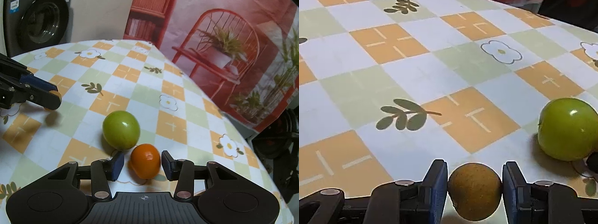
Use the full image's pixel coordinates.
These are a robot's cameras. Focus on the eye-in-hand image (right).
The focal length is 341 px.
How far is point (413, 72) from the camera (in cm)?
27.5
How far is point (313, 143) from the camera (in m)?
0.190
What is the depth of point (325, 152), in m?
0.189
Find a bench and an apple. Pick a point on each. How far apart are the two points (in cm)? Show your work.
Bench: at (307, 72), depth ≈ 23.6 cm
Apple: at (569, 129), depth ≈ 21.7 cm
Offset in the image plane ≈ 19.3 cm
Depth offset = 23.6 − 21.7 = 1.9 cm
Distance = √(offset in the image plane² + depth offset²) = √(19.3² + 1.9²) = 19.4 cm
